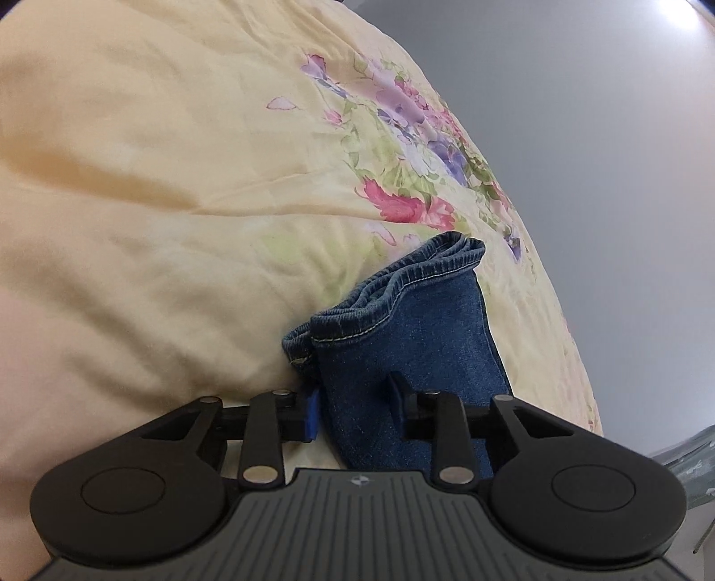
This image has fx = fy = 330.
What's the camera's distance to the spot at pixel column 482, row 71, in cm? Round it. ~131 centimetres
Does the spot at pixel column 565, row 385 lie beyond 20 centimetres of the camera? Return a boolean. true
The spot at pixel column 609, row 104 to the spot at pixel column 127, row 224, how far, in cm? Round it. ~168 centimetres
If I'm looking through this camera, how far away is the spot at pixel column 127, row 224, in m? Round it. ~0.09 metres
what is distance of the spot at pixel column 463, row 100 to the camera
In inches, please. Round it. ~55 inches
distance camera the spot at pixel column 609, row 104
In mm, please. ~958 millimetres
